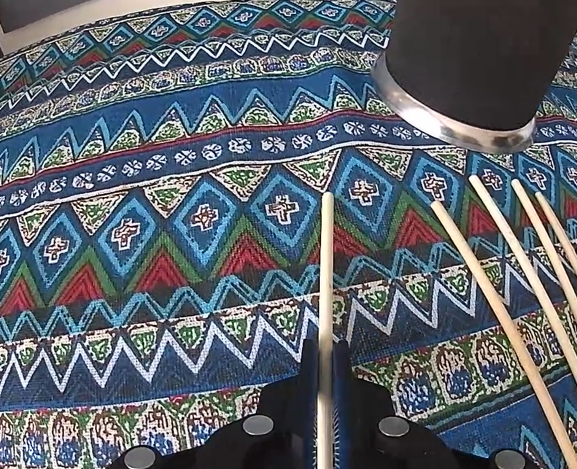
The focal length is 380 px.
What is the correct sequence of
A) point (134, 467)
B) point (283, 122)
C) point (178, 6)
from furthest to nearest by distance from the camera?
point (178, 6) → point (283, 122) → point (134, 467)

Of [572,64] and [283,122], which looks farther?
[572,64]

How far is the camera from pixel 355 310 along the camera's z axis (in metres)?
0.14

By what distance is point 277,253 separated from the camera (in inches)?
6.08

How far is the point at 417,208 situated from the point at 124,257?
133mm

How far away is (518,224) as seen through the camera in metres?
0.17

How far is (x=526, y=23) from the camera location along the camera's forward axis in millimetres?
134

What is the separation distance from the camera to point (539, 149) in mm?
201

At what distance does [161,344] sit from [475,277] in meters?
0.13

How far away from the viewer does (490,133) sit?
0.19 m

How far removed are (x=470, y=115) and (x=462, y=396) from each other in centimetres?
14.9

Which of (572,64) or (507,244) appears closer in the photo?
(507,244)

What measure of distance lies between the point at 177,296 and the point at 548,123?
0.26 m

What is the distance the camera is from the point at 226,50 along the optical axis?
0.25 m

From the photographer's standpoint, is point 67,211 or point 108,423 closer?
point 108,423

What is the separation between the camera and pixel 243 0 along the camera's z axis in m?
0.30

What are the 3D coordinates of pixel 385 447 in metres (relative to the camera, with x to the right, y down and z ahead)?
(0.020, 0.045, 0.069)

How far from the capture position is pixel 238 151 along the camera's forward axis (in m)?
0.18

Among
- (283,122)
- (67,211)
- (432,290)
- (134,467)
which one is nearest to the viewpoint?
(134,467)

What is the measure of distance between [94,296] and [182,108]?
12.2 centimetres

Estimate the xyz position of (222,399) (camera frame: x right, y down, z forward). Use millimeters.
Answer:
(-23, 56, 120)

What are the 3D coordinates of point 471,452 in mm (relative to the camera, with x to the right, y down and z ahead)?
(64, 77, 107)

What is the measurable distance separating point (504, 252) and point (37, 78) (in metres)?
0.35
